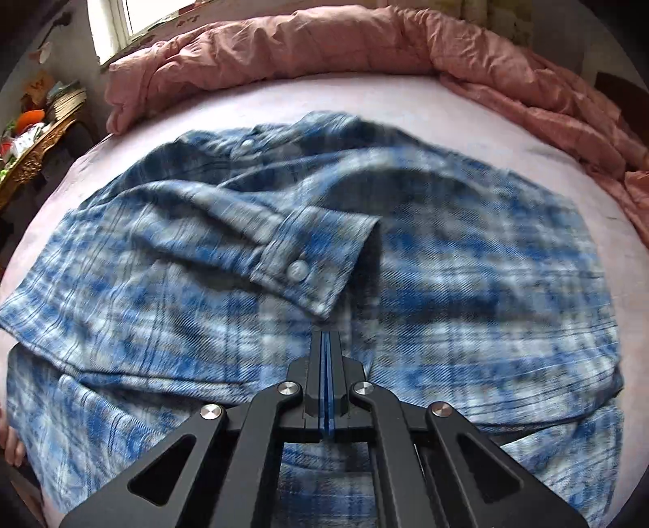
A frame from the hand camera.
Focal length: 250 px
**Question:** How far does point (483, 128) sit from the blue plaid shirt at pixel (426, 260)? No need to be exact.
**Answer:** approximately 29 centimeters

**Question:** What is the depth value of the buttoned cuff? No need to be exact.
**Answer:** approximately 13 centimeters

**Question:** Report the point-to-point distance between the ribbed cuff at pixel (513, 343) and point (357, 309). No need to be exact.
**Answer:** not in the image

**Question:** what is distance of point (137, 129) to the camera
No need to be exact.
**Answer:** approximately 41 centimeters

**Question:** Which is at less depth: point (168, 270) or point (358, 427)?
**Answer:** point (358, 427)

